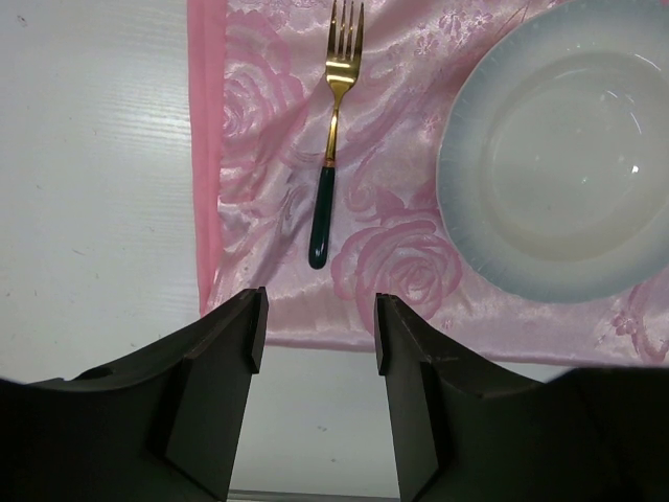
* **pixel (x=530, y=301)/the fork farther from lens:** pixel (x=530, y=301)
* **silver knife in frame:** no
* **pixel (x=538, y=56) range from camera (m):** 0.265
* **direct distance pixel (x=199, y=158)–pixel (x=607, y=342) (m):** 0.375
